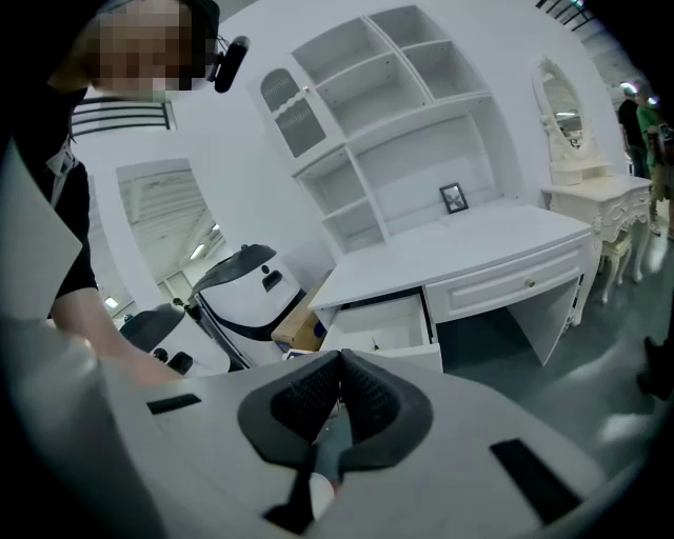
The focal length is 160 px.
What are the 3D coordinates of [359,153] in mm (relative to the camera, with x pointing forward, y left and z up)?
(771, -112, 664)

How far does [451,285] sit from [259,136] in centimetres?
143.0

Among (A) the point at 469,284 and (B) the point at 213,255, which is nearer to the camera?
(A) the point at 469,284

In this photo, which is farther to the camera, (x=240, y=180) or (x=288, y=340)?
(x=240, y=180)

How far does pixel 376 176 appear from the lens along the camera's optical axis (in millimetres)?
824

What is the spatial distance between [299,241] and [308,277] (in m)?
0.304

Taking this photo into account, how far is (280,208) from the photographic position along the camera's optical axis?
1092 millimetres

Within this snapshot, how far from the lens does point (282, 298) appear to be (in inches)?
36.78

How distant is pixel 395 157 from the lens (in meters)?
0.749

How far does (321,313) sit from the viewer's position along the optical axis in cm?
60.8

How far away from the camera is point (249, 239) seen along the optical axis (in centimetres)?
130.0

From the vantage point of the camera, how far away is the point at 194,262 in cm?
424.6

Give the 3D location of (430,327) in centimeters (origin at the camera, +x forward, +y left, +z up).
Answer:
(46.1, -29.4, -18.5)

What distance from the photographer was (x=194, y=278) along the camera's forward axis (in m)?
4.159

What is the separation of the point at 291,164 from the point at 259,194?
571 millimetres

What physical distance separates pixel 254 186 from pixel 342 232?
79.8 centimetres

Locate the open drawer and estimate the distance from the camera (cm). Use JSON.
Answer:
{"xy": [384, 324], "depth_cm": 58.6}

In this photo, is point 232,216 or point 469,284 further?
point 232,216
